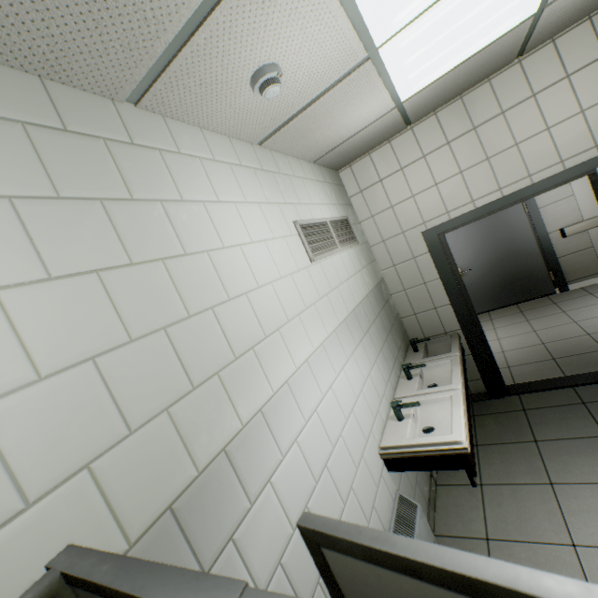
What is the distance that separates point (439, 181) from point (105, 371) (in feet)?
11.5

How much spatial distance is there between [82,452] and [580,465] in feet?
11.1

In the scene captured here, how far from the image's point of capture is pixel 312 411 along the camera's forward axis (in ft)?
5.39

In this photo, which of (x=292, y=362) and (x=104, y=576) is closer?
(x=104, y=576)

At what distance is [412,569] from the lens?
38 centimetres

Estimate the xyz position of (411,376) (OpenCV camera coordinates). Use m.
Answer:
(1.07, 0.73, 2.84)

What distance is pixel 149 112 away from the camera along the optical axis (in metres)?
1.38

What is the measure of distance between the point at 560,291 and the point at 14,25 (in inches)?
293

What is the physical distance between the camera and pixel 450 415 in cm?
227

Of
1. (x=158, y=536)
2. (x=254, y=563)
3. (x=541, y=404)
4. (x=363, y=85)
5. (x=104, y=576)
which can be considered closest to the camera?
(x=104, y=576)

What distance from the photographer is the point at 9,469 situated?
2.17ft

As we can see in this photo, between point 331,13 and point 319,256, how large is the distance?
1395mm

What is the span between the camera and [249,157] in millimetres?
1997

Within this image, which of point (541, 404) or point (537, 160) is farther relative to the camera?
point (541, 404)

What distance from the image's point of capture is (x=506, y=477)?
257 centimetres

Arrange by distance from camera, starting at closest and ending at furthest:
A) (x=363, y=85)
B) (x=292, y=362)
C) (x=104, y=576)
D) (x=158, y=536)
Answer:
(x=104, y=576) → (x=158, y=536) → (x=292, y=362) → (x=363, y=85)

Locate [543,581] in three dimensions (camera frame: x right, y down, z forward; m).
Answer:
(0.24, 0.28, 0.30)

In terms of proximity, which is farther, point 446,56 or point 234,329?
point 446,56

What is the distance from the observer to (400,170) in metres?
3.40

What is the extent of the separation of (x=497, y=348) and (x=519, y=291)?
194 centimetres

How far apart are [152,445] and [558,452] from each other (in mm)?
3292

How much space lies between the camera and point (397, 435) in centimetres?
214

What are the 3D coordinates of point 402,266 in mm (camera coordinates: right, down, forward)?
(1268, -396, 3672)
